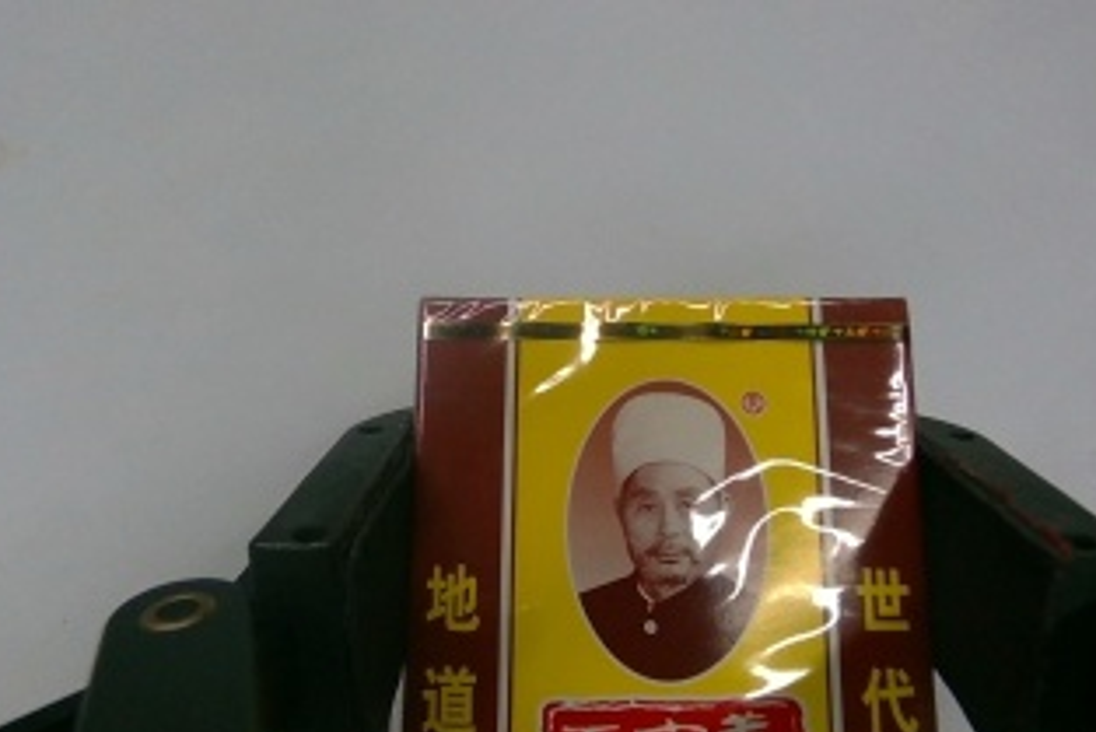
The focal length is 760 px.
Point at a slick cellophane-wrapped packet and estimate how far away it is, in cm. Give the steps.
Position in the image: (670, 667)
Edge pixels: (414, 569), (922, 569)
Size in the image = 922 - 414 = 508 px
True size ≈ 5.6 cm
Distance = focal length × true size / size in the image = 760 × 5.6 / 508 = 8.4 cm
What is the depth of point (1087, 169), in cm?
16.8
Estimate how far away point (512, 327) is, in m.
0.090
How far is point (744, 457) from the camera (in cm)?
8.7
